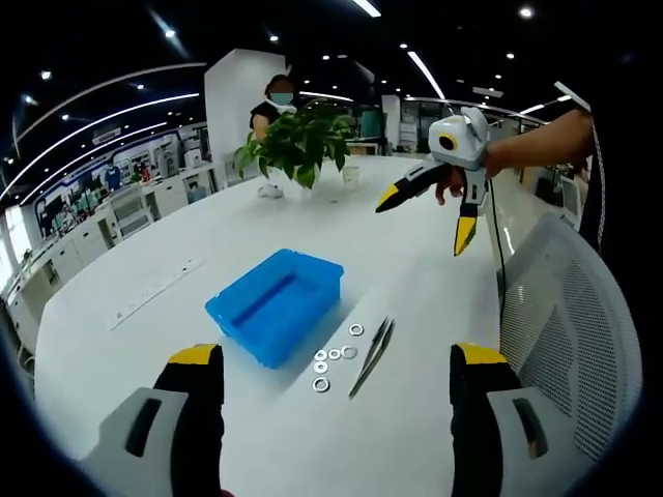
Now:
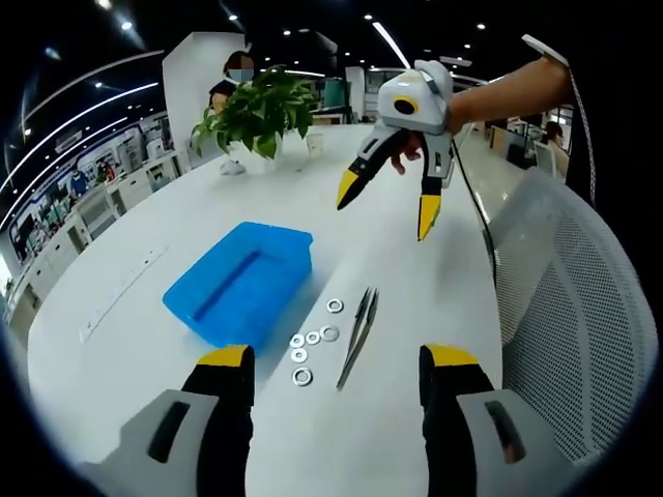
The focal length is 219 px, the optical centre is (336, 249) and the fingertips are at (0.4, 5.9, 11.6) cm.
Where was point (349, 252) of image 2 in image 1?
[374, 286]
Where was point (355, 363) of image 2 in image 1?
[368, 378]
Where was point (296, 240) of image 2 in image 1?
[329, 271]
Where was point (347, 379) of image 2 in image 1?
[359, 390]
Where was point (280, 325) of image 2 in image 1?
[307, 341]
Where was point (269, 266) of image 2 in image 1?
[302, 290]
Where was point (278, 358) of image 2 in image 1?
[301, 368]
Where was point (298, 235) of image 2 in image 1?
[331, 266]
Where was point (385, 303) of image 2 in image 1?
[401, 332]
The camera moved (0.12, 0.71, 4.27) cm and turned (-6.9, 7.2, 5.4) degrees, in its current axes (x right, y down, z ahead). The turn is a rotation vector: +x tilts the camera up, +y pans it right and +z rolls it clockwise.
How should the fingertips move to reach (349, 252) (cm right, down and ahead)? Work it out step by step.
Same point in image 1: (374, 286)
Lens distortion: small
Corrected for the turn = (374, 286) rotated by (6.9, -7.2, -5.4) degrees = (348, 257)
Disparity in y = 257 - 252 = 5 px, too small to triangulate
Depth ~ 31.6 cm
Right of the camera = (x - centre x) * depth / focal length = (349 - 336) * 31.6 / 219 = 1.9 cm
Down from the camera = (y - centre y) * depth / focal length = (252 - 249) * 31.6 / 219 = 0.4 cm
From the fingertips = (right, down, depth) - fingertips = (1.9, 0.4, 31.6) - (0.4, 5.9, 11.6) = (1.5, -5.5, 20.0) cm
Between the fingers? no
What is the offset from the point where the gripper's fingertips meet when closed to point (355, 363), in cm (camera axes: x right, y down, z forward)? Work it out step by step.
Same point in image 1: (368, 378)
Lens distortion: too large to triangulate
Depth ~ 18.6 cm
Right of the camera ~ 1.9 cm
Down from the camera ~ 10.8 cm
From the fingertips = (right, down, depth) - fingertips = (1.9, 10.8, 18.6) - (0.4, 5.9, 11.6) = (1.5, 4.9, 7.0) cm
Between the fingers? no
